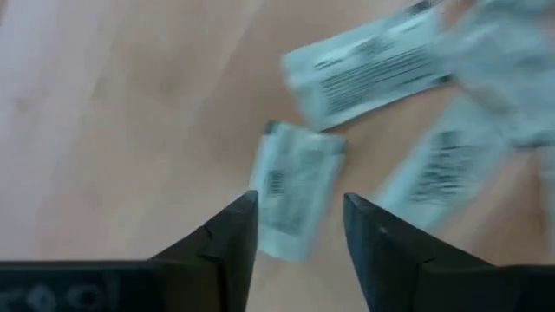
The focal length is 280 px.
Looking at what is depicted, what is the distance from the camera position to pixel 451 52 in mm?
113

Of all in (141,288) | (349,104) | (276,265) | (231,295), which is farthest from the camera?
(276,265)

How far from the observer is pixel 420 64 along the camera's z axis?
0.114m

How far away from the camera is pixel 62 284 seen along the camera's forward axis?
3.6 cm

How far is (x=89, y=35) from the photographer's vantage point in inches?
4.59

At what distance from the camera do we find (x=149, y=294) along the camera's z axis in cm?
3.6

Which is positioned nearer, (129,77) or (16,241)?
(129,77)

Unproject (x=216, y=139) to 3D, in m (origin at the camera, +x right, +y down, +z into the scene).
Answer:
(-0.028, -0.009, 0.125)

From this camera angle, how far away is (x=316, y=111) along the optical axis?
120 mm

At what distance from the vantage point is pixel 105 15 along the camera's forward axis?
114mm

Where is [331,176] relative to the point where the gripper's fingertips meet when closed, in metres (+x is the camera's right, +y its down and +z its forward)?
(0.013, -0.011, 0.017)

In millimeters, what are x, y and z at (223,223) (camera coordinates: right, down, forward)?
(-16, 18, 78)

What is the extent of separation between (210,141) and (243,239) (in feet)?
0.197

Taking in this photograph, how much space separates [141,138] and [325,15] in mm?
95

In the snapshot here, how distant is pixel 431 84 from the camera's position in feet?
0.382

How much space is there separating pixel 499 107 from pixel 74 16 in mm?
182

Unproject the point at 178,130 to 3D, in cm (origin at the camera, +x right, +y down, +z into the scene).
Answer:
(-4.5, -1.2, 12.5)

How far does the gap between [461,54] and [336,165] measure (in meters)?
0.068

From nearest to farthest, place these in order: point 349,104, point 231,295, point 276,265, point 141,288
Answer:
1. point 141,288
2. point 231,295
3. point 349,104
4. point 276,265

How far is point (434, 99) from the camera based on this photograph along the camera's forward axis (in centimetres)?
11.8

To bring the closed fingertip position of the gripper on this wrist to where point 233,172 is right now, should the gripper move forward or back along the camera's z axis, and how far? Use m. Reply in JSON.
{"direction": "forward", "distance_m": 0.019}

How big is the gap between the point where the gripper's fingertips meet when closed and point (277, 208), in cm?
2.5

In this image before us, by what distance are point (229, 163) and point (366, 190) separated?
2.51 inches

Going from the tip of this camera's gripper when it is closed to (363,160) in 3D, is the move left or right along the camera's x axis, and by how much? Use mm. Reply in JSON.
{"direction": "right", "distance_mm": 28}

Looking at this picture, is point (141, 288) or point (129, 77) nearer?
point (141, 288)

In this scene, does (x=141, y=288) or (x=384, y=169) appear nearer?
(x=141, y=288)
